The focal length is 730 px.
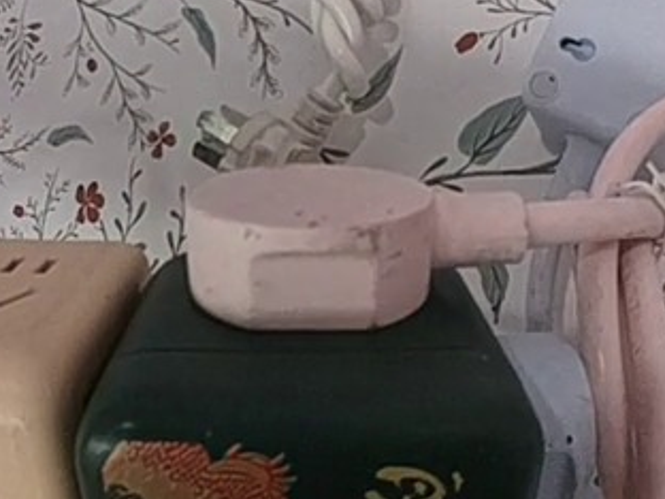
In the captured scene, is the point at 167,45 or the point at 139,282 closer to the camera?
the point at 139,282

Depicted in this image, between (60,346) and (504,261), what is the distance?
6.7cm

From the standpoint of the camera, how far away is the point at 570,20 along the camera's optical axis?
7.01 inches

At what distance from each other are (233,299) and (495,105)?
0.146 m

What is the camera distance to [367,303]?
0.095 m

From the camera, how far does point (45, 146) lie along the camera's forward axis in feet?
1.046

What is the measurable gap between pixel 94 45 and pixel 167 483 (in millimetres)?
274

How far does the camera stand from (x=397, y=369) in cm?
8.9

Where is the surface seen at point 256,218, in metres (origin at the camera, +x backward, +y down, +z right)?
(-0.093, -0.004, -0.010)

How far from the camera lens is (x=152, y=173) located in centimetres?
28.2

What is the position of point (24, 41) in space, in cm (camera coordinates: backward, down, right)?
(-33.9, -10.6, -15.8)

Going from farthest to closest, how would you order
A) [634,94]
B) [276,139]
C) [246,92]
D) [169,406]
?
[246,92]
[276,139]
[634,94]
[169,406]

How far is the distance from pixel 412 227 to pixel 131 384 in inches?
1.64

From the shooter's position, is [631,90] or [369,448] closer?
[369,448]

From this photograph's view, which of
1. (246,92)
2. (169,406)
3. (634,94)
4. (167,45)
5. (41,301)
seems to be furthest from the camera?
(167,45)

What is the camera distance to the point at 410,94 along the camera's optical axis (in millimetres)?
231

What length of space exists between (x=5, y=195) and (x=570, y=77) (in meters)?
0.270

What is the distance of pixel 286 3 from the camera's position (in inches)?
10.26

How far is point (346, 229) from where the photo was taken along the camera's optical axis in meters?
0.091

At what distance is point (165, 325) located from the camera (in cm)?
9.7

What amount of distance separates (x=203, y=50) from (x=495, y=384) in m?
0.224

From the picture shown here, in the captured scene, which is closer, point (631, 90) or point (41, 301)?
point (41, 301)

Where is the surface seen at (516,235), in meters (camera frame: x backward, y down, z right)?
(-0.109, -0.002, 0.028)
